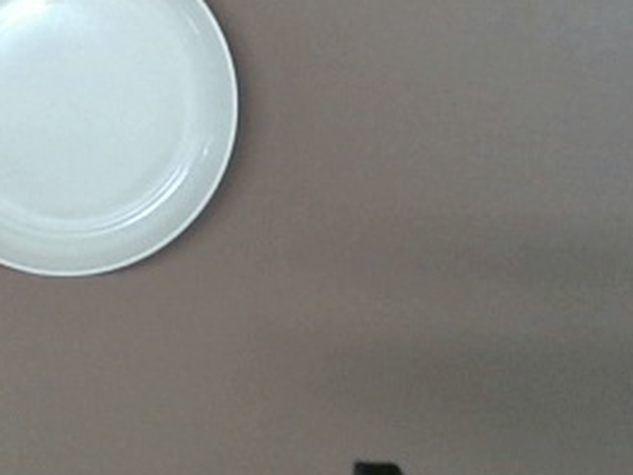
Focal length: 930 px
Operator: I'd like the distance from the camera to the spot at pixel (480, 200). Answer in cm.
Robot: 57.5 cm
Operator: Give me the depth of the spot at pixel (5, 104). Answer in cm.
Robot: 51.8 cm
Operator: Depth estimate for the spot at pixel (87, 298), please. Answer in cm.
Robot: 55.7 cm
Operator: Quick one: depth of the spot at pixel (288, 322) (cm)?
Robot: 57.7 cm
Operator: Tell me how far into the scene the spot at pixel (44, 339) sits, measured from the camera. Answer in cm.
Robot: 56.0 cm
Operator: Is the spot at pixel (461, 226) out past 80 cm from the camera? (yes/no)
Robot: No
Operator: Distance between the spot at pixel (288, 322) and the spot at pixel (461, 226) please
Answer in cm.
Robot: 11.8 cm
